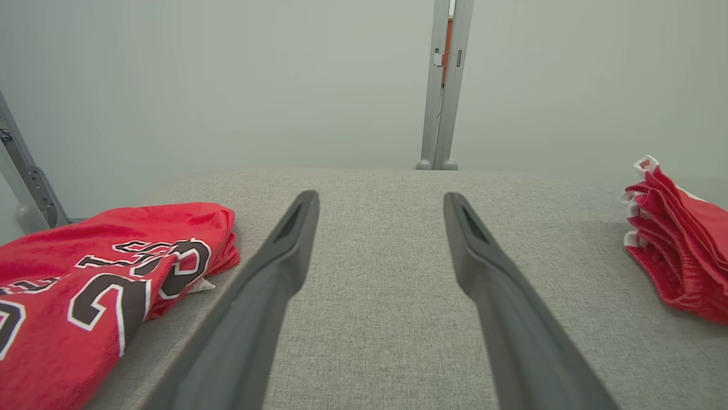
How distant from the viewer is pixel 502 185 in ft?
1.356

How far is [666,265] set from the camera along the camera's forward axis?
25.5 centimetres

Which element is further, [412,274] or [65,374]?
[412,274]

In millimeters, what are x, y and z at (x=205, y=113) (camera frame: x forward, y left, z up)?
(724, 371, 215)

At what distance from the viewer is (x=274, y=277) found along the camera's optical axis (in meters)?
0.075

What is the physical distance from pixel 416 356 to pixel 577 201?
11.74 inches

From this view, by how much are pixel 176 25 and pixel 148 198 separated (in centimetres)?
43.3

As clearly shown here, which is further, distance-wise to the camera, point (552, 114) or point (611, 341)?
point (552, 114)

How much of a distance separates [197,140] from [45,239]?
550mm

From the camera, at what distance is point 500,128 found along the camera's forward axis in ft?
2.433

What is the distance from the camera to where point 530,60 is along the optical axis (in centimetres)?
65.5

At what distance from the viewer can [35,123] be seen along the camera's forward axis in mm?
733

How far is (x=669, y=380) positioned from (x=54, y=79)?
1.099m

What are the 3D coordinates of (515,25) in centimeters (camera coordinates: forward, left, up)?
(61.8, -31.9, 37.7)

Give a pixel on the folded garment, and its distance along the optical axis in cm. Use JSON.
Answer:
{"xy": [698, 253], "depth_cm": 21.9}

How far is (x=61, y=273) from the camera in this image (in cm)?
24.6

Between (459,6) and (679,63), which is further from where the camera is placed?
(679,63)

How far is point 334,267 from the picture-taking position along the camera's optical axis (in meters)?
0.281
